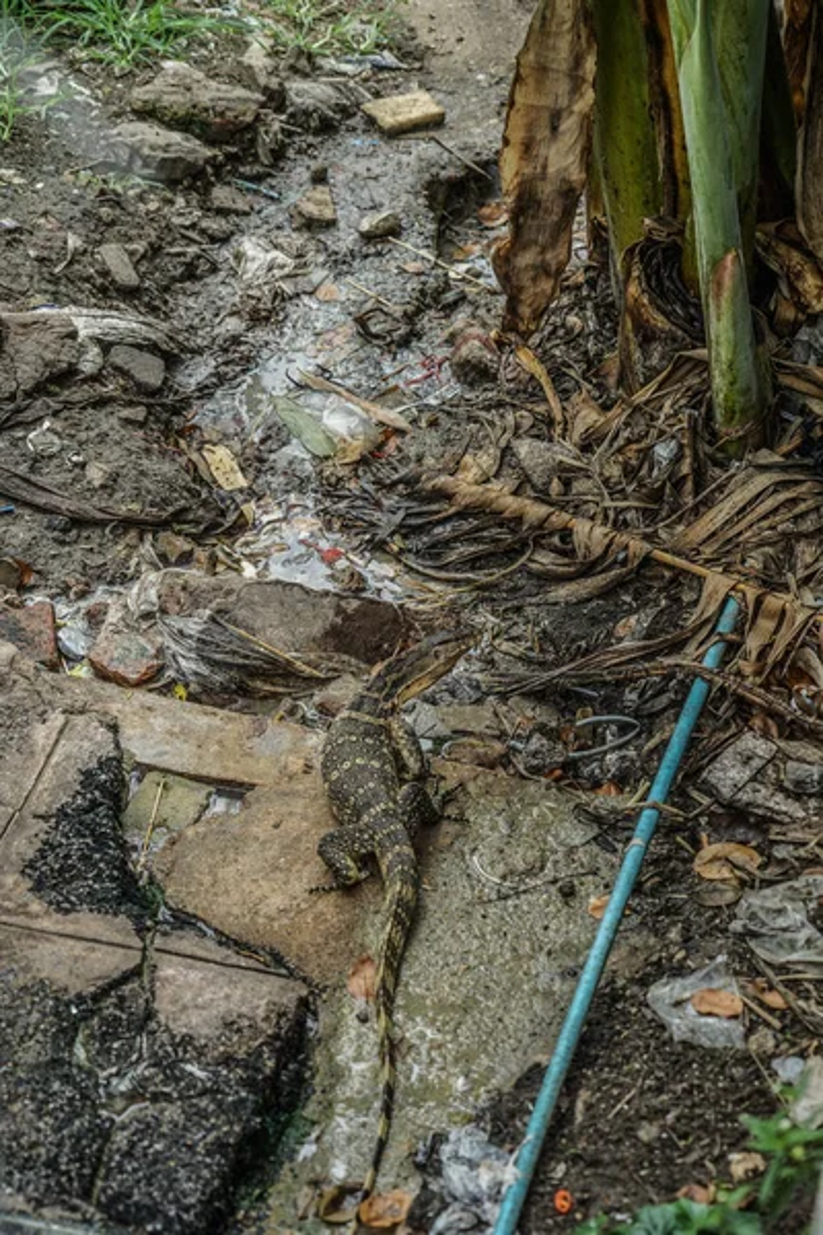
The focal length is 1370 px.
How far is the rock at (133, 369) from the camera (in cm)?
633.6
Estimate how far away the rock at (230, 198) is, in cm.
754.3
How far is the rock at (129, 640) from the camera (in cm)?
497.3
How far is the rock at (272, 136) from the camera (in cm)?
780.5
